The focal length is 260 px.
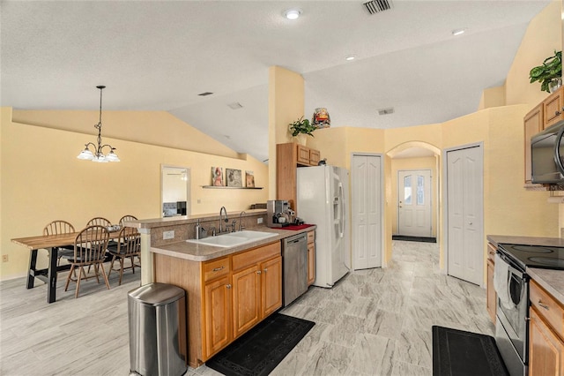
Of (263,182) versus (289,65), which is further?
(263,182)

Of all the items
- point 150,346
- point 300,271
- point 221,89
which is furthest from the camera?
point 221,89

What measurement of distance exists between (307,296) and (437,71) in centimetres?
411

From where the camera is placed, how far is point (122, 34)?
275 cm

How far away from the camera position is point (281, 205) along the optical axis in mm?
3828

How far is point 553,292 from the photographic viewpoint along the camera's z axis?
1341mm

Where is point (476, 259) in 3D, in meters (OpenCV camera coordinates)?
(2.98, 1.09, 4.06)

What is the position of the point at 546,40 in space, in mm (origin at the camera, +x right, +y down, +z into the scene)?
(3038, -1693, 3035)

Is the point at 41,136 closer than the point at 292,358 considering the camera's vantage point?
No

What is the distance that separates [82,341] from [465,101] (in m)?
6.93

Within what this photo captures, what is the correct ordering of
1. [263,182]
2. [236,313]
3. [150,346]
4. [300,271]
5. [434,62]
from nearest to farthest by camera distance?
[150,346]
[236,313]
[300,271]
[434,62]
[263,182]

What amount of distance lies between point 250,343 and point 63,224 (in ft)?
15.0

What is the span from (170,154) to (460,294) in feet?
22.0

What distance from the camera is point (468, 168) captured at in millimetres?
4172

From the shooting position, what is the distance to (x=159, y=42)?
304 cm

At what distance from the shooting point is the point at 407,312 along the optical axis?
3125 millimetres

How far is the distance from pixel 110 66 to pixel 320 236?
3.64m

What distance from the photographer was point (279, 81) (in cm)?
434

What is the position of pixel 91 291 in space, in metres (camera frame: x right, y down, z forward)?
(-2.82, 1.53, 3.91)

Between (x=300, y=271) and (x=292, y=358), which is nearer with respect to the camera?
(x=292, y=358)

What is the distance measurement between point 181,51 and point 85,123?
347 cm

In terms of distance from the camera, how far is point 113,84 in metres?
4.06

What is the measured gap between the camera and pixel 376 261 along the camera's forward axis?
497 centimetres
